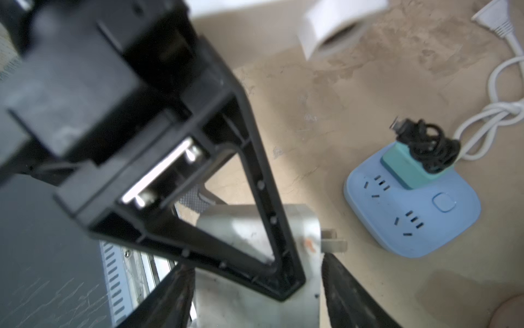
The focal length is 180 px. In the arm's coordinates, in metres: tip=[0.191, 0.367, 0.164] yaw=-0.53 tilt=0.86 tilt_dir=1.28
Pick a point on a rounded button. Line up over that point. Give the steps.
Rounded button: pixel (444, 203)
Going straight down, the gripper lands at: (260, 267)
Gap right in the image ≈ 0.154 m
Gap up in the image ≈ 0.044 m
Image right, in the arm's axes = (cos(yaw), sin(yaw)) = (cos(-0.53), sin(-0.53)) = (0.863, -0.506)
Image up, in the arm's axes = (-sin(yaw), cos(yaw)) = (0.506, 0.863)
Move = gap right * image right + gap up * image up = 0.154 * (0.863, -0.506) + 0.044 * (0.506, 0.863) = (0.155, -0.040) m
Goal = tip + move = (0.191, 0.367) + (0.155, -0.040) = (0.346, 0.327) m
Distance to move = sqrt(0.155^2 + (-0.040)^2) = 0.160 m
Lined up before moving (within 0.02 m)? 0.160 >= 0.02, so no
